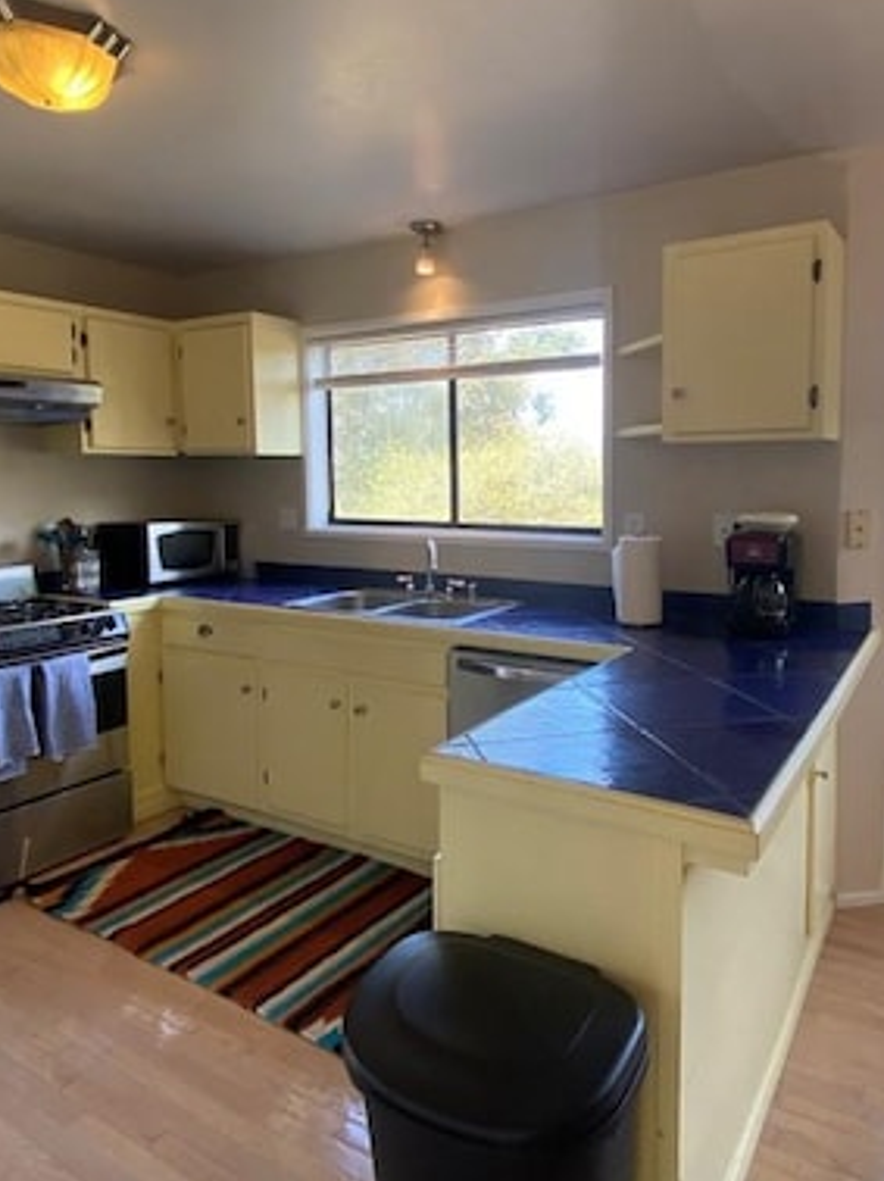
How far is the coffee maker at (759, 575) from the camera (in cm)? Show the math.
Endpoints: (759, 513), (759, 636)
Actual span ~ 37.8 cm
Span in pixels = 636 - 513 = 123 px
Focal length ~ 810 px
Depth = focal length * actual span / span in pixels = 810 * 37.8 / 123 = 248.9 cm
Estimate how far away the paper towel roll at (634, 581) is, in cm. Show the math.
Endpoints: (635, 534), (639, 628)
Actual span ~ 31.7 cm
Span in pixels = sqrt((639 - 635)**2 + (628 - 534)**2) = 94 px
Depth = focal length * actual span / span in pixels = 810 * 31.7 / 94 = 273.2 cm
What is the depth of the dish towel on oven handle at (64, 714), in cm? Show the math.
Endpoints: (64, 656), (69, 758)
Actual span ~ 36.2 cm
Span in pixels = sqrt((69 - 64)**2 + (758 - 656)**2) = 102 px
Depth = focal length * actual span / span in pixels = 810 * 36.2 / 102 = 287.5 cm
